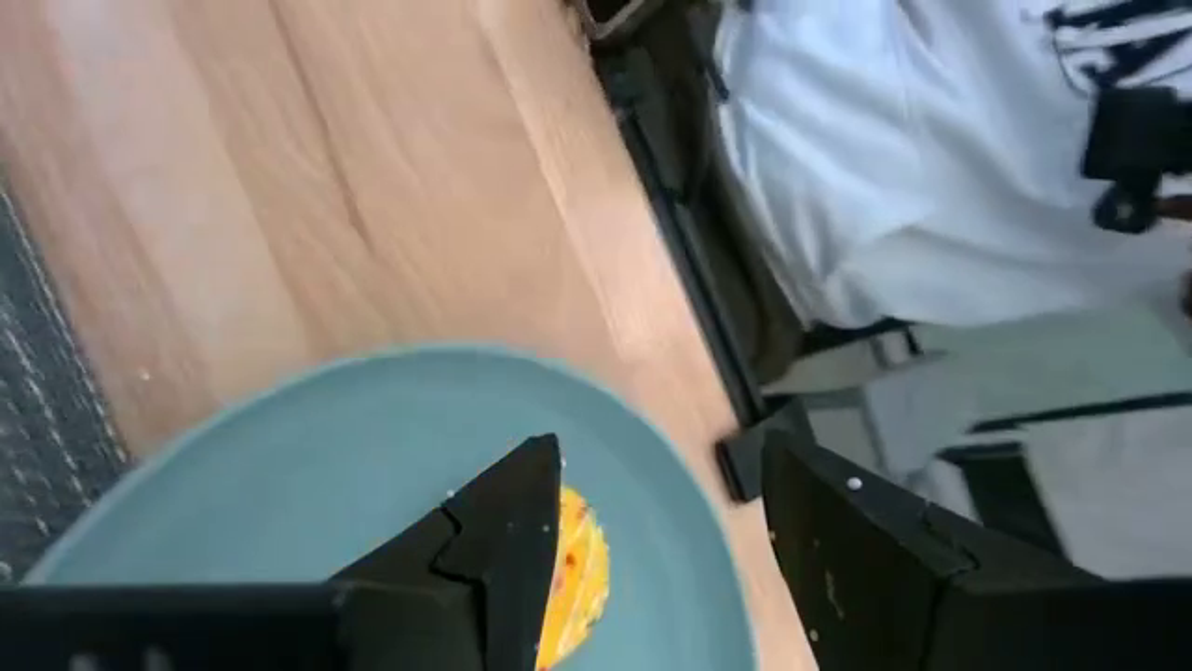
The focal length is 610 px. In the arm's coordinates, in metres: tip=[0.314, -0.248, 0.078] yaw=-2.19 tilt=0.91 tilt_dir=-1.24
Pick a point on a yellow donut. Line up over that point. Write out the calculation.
Yellow donut: pixel (582, 532)
Going straight down, the gripper lands at: (471, 487)
Offset right in the image ≈ 0.029 m
Offset up in the image ≈ -0.011 m
Image right, in the arm's axes = (cos(yaw), sin(yaw)) = (cos(-2.19), sin(-2.19)) = (-0.580, -0.814)
Image up, in the arm's axes = (-sin(yaw), cos(yaw)) = (0.814, -0.580)
Move = offset right · image right + offset up · image up = 0.029 · (-0.580, -0.814) + (-0.011) · (0.814, -0.580) = (-0.026, -0.017) m
Goal = tip + move = (0.314, -0.248) + (-0.026, -0.017) = (0.288, -0.265) m
Length of the move = √((-0.026)² + (-0.017)²) = 0.031 m
Lined up to begin with (within 0.02 m)? 0.031 ≥ 0.02, so no
